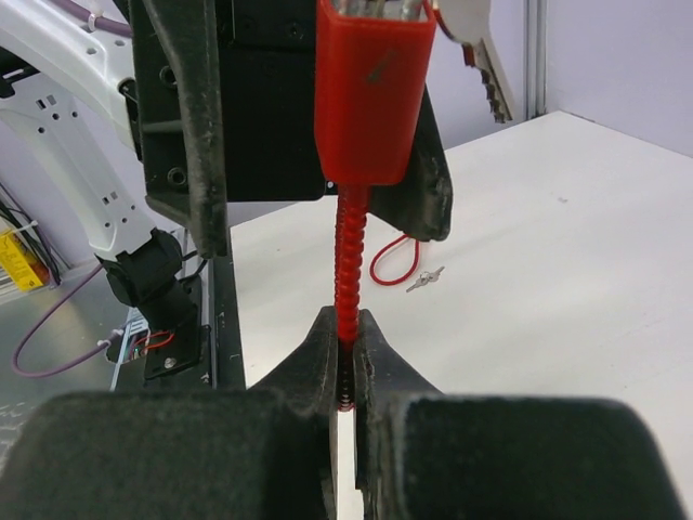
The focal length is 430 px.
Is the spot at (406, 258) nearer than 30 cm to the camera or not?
No
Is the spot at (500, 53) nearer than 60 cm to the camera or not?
No
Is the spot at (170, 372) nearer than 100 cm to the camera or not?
Yes
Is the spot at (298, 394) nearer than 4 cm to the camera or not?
No
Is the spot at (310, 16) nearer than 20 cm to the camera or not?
Yes
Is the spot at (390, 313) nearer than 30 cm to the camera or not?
No
